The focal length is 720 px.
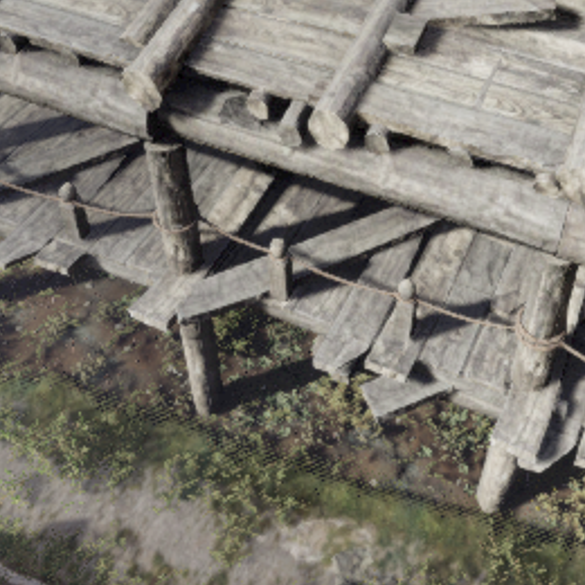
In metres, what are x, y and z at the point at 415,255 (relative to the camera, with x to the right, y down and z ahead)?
(1.55, -0.46, 8.72)

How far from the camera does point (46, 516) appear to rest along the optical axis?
393 inches

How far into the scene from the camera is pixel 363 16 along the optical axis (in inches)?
277

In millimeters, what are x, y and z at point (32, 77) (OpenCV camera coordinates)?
(-2617, -2228, 7863)

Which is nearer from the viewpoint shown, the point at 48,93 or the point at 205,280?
the point at 48,93

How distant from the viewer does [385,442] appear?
10.3 metres

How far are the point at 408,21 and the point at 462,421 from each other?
19.6 feet

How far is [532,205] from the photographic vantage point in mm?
6137

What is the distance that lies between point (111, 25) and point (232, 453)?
5.90 meters

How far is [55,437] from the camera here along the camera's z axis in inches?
397

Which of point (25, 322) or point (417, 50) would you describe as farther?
point (25, 322)

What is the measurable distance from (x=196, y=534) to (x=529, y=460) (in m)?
4.60

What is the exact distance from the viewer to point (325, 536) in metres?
9.41

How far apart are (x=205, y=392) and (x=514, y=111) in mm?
6071

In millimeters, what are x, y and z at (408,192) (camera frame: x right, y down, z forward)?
(1104, -931, 6576)

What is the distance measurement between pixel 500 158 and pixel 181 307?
13.4ft

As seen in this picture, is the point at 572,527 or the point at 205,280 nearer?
the point at 205,280

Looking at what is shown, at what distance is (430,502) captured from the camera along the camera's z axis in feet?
31.5

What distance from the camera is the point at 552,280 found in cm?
647

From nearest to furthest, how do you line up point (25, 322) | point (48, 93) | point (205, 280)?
point (48, 93) → point (205, 280) → point (25, 322)

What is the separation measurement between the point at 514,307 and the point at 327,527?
3827 mm

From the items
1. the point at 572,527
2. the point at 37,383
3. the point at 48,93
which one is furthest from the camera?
the point at 37,383

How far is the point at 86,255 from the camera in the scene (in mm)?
9280
